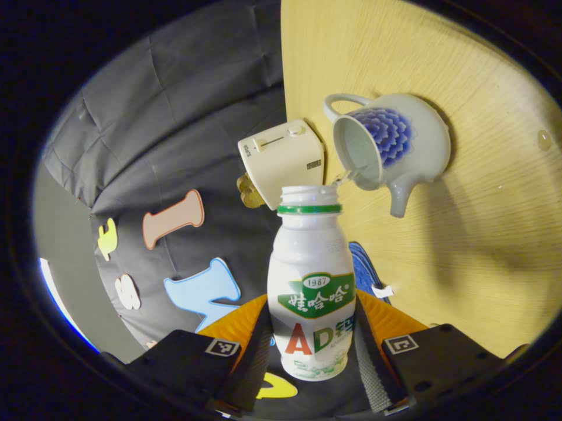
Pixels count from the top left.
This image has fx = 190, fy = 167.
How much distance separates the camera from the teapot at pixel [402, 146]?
About 8.7 cm

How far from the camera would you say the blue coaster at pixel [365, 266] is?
About 38.8 cm

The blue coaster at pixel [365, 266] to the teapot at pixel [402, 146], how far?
About 38.0 cm

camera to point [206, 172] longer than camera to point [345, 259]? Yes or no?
Yes

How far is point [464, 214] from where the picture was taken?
About 9.9 cm

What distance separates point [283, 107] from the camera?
About 55.0 cm

